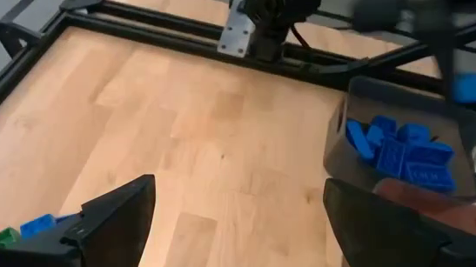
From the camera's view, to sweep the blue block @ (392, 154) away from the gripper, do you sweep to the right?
yes
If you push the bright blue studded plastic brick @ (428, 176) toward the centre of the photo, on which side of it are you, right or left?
right
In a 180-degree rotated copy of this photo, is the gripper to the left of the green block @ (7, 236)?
yes
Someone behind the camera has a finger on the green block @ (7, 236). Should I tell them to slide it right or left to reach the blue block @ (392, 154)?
right
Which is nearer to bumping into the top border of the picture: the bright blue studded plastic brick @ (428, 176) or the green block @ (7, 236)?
the bright blue studded plastic brick
